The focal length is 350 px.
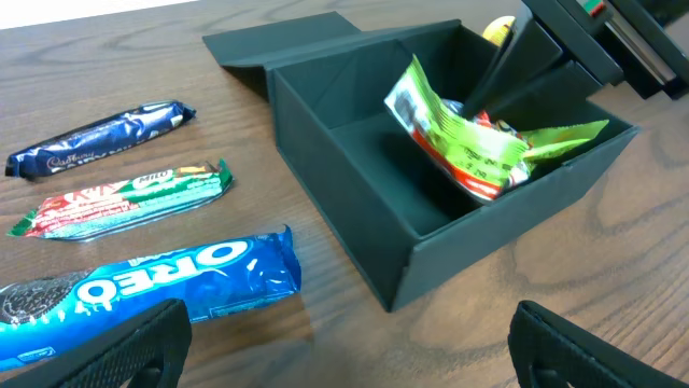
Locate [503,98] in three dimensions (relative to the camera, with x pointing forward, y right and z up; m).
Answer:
(0.238, 0.107, 0.066)

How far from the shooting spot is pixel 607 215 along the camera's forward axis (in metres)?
0.290

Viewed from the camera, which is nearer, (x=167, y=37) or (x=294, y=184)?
(x=294, y=184)

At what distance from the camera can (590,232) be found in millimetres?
277

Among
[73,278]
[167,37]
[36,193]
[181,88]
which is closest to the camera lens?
[73,278]

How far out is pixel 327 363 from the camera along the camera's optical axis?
0.202 metres

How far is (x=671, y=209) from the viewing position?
298 millimetres

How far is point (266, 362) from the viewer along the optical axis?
20.1cm

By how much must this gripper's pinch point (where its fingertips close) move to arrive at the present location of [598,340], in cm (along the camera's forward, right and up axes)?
(-2.6, 5.1, 0.5)

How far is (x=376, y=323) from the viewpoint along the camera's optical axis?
0.719 ft

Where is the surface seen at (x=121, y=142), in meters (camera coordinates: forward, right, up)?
(0.296, -0.194, 0.045)

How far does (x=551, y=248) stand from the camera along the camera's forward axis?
0.867 feet

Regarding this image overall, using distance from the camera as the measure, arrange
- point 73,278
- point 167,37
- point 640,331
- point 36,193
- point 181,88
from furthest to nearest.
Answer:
point 167,37 > point 181,88 > point 36,193 > point 640,331 > point 73,278

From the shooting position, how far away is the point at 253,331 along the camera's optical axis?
0.695 ft

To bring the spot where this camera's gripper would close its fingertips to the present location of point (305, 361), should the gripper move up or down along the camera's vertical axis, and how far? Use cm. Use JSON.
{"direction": "down", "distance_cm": 6.3}

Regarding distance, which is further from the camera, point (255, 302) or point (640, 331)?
point (640, 331)

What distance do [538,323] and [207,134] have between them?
0.315m

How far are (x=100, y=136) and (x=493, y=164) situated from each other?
30.4 cm

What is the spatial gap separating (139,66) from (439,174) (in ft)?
1.168

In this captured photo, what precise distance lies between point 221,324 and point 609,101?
1.538 ft

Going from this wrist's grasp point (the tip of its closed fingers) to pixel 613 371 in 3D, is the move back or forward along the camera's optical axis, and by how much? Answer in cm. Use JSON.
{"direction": "back", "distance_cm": 3.6}

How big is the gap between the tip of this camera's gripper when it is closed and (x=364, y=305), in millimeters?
137

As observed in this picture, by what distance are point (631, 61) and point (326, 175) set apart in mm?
181

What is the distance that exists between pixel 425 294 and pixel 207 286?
0.137 meters

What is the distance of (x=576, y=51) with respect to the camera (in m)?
0.194

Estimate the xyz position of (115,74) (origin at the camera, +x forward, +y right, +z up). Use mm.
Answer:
(384, -258, 133)

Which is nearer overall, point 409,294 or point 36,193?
point 409,294
